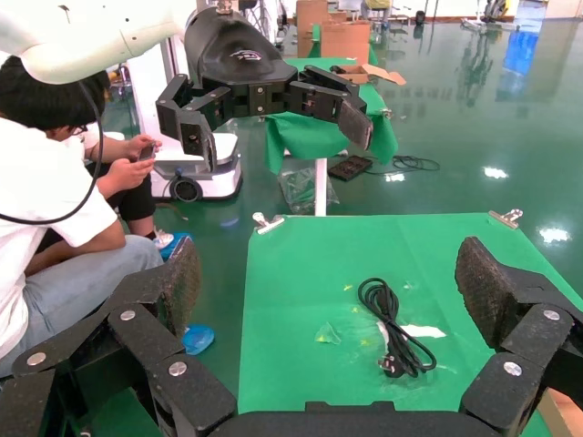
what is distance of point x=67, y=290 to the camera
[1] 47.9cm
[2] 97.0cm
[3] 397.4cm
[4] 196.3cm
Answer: [2]
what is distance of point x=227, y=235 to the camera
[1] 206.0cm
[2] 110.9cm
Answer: [1]
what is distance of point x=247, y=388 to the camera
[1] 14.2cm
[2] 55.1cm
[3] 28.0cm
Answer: [2]
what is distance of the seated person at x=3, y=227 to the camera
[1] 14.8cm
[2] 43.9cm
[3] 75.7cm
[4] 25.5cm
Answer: [3]
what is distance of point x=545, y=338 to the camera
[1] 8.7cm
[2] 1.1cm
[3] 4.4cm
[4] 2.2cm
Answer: [1]
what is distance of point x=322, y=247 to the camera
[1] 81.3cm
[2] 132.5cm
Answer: [1]
